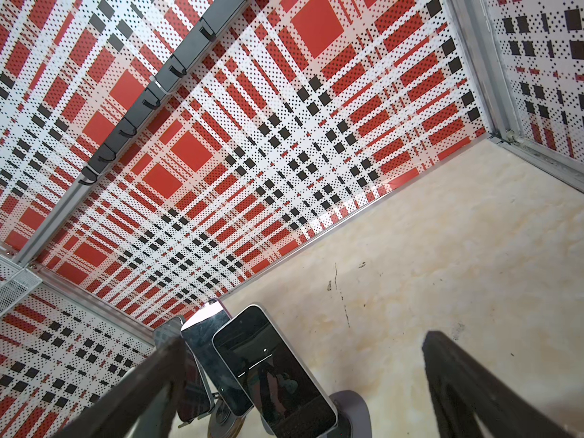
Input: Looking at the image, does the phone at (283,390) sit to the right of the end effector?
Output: no
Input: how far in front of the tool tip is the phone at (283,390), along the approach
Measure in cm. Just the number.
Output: 9.5
